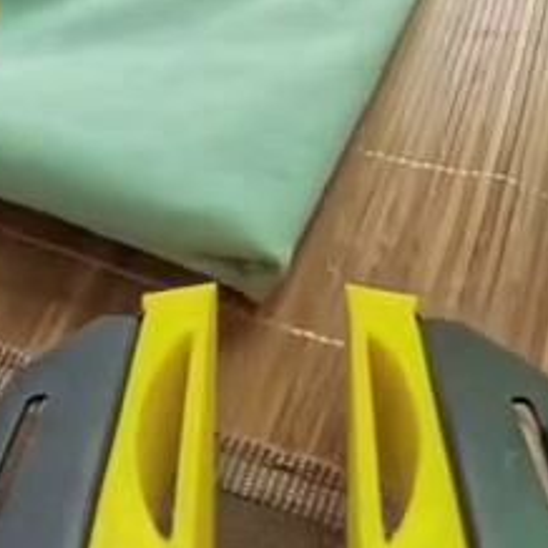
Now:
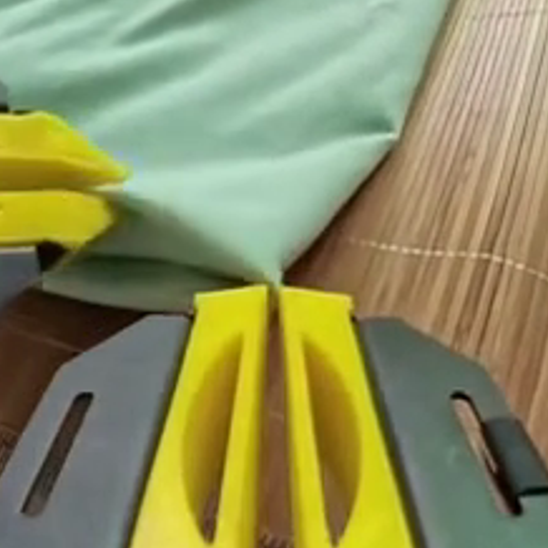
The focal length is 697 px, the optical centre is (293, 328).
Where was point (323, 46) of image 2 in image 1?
out of view
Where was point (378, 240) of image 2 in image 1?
[384, 151]
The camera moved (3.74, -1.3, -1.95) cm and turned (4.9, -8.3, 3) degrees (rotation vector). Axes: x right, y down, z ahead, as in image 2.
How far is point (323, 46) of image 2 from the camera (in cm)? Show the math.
Same point in image 1: out of view, so can't triangulate
Estimated depth ≈ 33.5 cm
